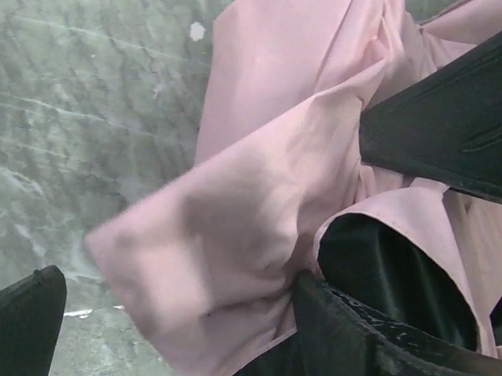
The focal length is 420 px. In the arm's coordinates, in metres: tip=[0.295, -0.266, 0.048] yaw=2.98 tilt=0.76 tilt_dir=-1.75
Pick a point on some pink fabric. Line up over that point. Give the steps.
Pink fabric: pixel (201, 253)
Where the gripper would land: (179, 278)
Offset right in the image ≈ 0.007 m
Offset up in the image ≈ 0.012 m
Image right, in the arm's axes = (cos(yaw), sin(yaw)) = (cos(2.98), sin(2.98)) = (-0.987, 0.161)
Image up, in the arm's axes = (-sin(yaw), cos(yaw)) = (-0.161, -0.987)
Move = offset right × image right + offset up × image up = 0.007 × (-0.987, 0.161) + 0.012 × (-0.161, -0.987) = (-0.009, -0.011) m
New position = tip + move = (0.295, -0.266) + (-0.009, -0.011) = (0.286, -0.277) m
Length of the move = √((-0.009)² + (-0.011)²) = 0.014 m
Already lined up (within 0.02 m)? 0.014 < 0.02, so yes
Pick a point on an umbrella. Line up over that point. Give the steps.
Umbrella: pixel (313, 201)
Where the gripper would land: (179, 278)
Offset right in the image ≈ 0.041 m
Offset up in the image ≈ 0.029 m
Image right, in the arm's axes = (cos(yaw), sin(yaw)) = (cos(2.98), sin(2.98)) = (-0.987, 0.161)
Image up, in the arm's axes = (-sin(yaw), cos(yaw)) = (-0.161, -0.987)
Move = offset right × image right + offset up × image up = 0.041 × (-0.987, 0.161) + 0.029 × (-0.161, -0.987) = (-0.045, -0.022) m
New position = tip + move = (0.295, -0.266) + (-0.045, -0.022) = (0.250, -0.288) m
Length of the move = √((-0.045)² + (-0.022)²) = 0.050 m
Already lined up (within 0.02 m)? 0.050 ≥ 0.02, so no
